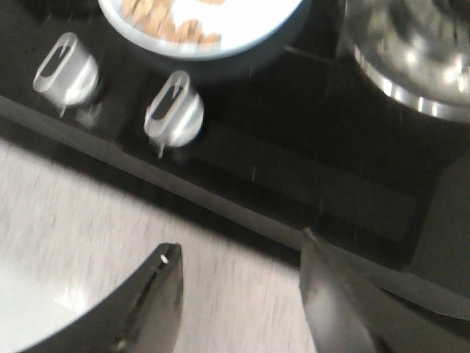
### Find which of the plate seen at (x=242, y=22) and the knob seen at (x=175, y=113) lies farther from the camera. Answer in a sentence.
Of the pair the plate seen at (x=242, y=22) and the knob seen at (x=175, y=113), the one farther out is the plate.

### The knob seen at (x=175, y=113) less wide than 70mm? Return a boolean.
True

